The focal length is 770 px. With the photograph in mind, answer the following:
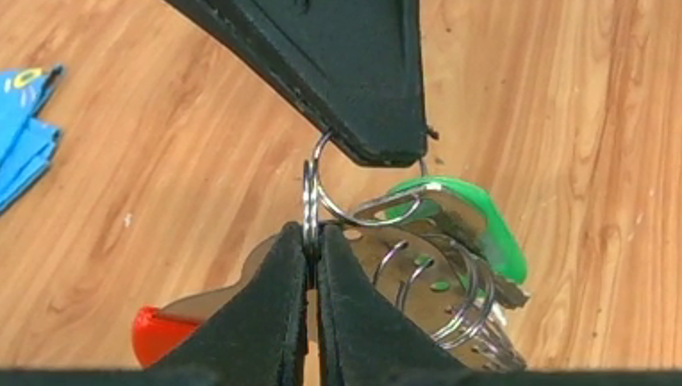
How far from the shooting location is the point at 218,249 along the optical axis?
46.2 cm

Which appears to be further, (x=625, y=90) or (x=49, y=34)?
(x=49, y=34)

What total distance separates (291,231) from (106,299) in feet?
1.157

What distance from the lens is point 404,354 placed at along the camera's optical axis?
0.088m

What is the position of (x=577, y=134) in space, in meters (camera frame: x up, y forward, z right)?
(0.032, 0.427, 0.130)

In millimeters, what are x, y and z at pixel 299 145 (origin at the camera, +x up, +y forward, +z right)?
(31, 495, -27)

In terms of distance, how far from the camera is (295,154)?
19.26 inches

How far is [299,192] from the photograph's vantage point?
47.0 cm

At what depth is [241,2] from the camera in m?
0.146

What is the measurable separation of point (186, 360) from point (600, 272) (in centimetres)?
32.1

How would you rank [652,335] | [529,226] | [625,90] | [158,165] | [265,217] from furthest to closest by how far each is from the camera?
1. [158,165]
2. [265,217]
3. [625,90]
4. [529,226]
5. [652,335]

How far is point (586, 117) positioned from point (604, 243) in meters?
0.085

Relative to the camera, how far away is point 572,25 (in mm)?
481

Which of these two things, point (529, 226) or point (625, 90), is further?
point (625, 90)

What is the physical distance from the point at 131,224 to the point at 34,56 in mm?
266

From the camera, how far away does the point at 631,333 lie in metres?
0.352

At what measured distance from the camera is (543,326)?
36.8 centimetres

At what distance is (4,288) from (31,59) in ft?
0.837

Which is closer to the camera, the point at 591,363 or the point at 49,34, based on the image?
the point at 591,363

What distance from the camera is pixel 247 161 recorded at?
0.501 metres

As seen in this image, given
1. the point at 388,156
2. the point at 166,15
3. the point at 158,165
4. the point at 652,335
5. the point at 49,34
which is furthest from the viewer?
the point at 49,34

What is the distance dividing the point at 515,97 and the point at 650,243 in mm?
125

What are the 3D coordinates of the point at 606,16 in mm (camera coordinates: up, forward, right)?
(109, 475, 164)
